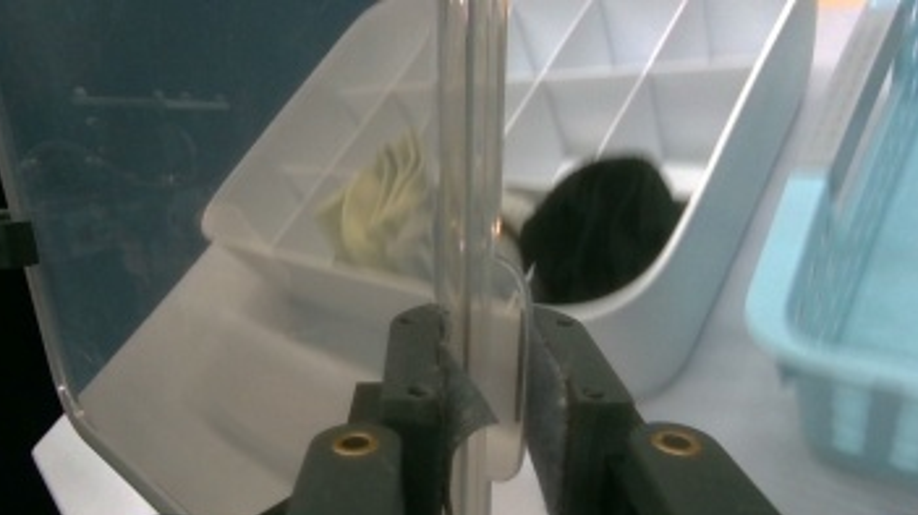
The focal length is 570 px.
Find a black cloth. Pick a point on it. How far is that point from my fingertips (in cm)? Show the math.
Where the fingertips would meet: at (472, 346), depth ≈ 11.2 cm
Black cloth: at (597, 231), depth ≈ 20.6 cm
Forward = object depth - fingertip depth = 20.6 - 11.2 = 9.4 cm
Right of the fingertips ≈ 5.3 cm
Down from the fingertips ≈ -3.6 cm
Total distance = √(forward² + right² + down²) = √(9.4² + 5.3² + (-3.6)²) = 11.4 cm
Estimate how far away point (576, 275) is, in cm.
20.0
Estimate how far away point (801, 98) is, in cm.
27.7
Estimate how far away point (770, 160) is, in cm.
26.0
